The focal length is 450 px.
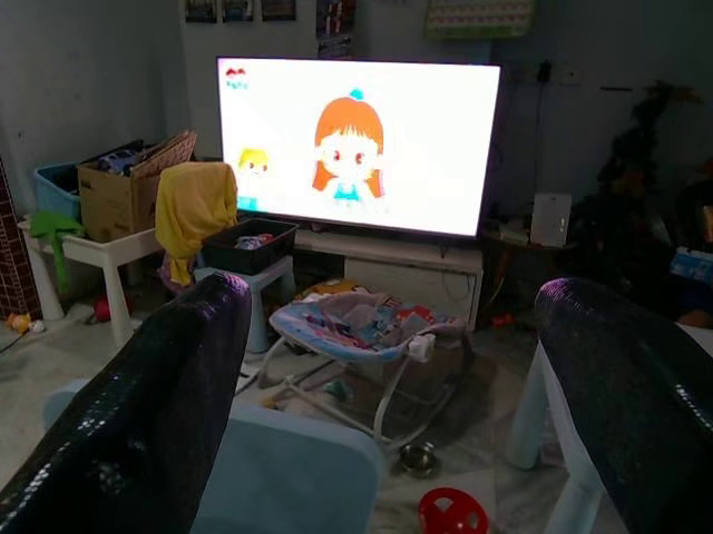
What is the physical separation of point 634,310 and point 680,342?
0.01m

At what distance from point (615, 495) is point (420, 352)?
3.534ft

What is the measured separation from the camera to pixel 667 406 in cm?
6.3

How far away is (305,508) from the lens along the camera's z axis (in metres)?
0.44

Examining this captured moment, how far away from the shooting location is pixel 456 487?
110.3 cm

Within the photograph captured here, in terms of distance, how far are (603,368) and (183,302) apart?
74mm

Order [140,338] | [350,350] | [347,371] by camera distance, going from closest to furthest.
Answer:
[140,338] → [350,350] → [347,371]

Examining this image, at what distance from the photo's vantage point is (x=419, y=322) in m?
1.44

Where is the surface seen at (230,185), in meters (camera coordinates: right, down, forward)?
(-0.478, -0.291, 1.730)

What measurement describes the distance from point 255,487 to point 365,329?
1.01 metres

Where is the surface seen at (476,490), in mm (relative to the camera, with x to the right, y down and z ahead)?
(300, 563, 1097)

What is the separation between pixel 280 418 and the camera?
432 mm

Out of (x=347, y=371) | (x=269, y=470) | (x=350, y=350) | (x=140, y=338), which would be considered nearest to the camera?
(x=140, y=338)

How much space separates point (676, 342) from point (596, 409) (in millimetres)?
18

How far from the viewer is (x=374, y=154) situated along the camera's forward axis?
1.78 meters

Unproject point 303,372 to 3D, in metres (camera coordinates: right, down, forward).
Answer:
(-0.168, 0.370, 1.493)

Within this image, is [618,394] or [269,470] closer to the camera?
[618,394]

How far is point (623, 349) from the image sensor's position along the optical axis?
0.238 ft

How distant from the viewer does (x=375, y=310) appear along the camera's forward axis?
1525mm

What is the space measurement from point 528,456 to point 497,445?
0.334ft

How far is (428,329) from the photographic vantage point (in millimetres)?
1249

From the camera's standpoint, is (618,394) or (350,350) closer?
(618,394)

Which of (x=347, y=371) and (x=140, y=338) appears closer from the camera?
(x=140, y=338)
